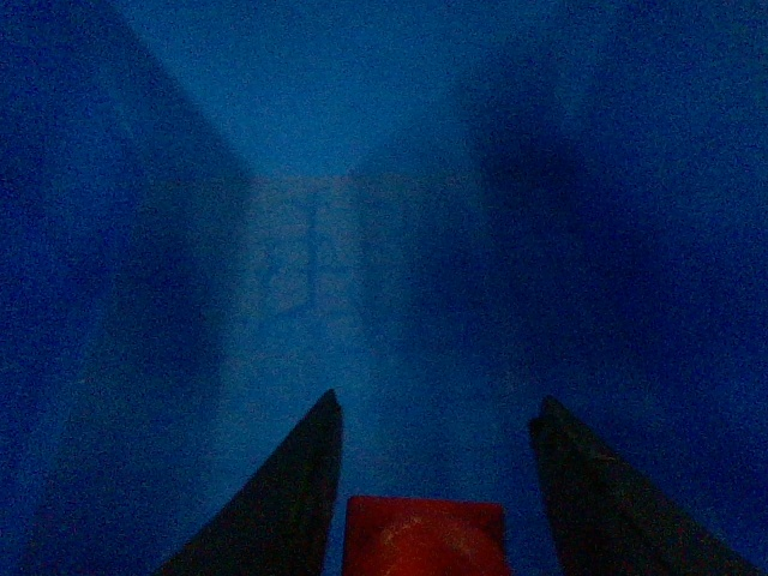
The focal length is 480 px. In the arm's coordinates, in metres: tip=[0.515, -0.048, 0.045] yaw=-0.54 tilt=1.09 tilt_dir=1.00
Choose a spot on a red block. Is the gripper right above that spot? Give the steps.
Red block: pixel (423, 535)
Going straight down, the gripper lands at: (393, 508)
Offset right in the picture ~ -0.005 m (measured parallel to the ground, though from here the point appears right of the landing spot)
Offset up in the picture ~ -0.026 m
Picture right, in the arm's axes = (cos(yaw), sin(yaw)) = (cos(-0.54), sin(-0.54)) = (0.858, -0.514)
Picture up, in the arm's axes = (-sin(yaw), cos(yaw)) = (0.514, 0.858)
Move = offset right * picture right + offset up * picture up = -0.005 * (0.858, -0.514) + (-0.026) * (0.514, 0.858) = (-0.018, -0.020) m
New position = tip + move = (0.515, -0.048) + (-0.018, -0.020) = (0.497, -0.068) m
Distance to move = sqrt((-0.018)**2 + (-0.020)**2) = 0.027 m
Lined up (within 0.02 m)? 0.027 >= 0.02, so no
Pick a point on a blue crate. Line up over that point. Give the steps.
Blue crate: pixel (359, 179)
Going straight down, the gripper lands at: (393, 508)
Offset right in the picture ~ -0.028 m
Offset up in the picture ~ 0.230 m
Picture right, in the arm's axes = (cos(yaw), sin(yaw)) = (cos(-0.54), sin(-0.54)) = (0.858, -0.514)
Picture up, in the arm's axes = (-sin(yaw), cos(yaw)) = (0.514, 0.858)
Move = offset right * picture right + offset up * picture up = -0.028 * (0.858, -0.514) + 0.230 * (0.514, 0.858) = (0.094, 0.212) m
New position = tip + move = (0.515, -0.048) + (0.094, 0.212) = (0.609, 0.164) m
Distance to move = sqrt(0.094**2 + 0.212**2) = 0.232 m
Already lined up (within 0.02 m)? 0.232 >= 0.02, so no
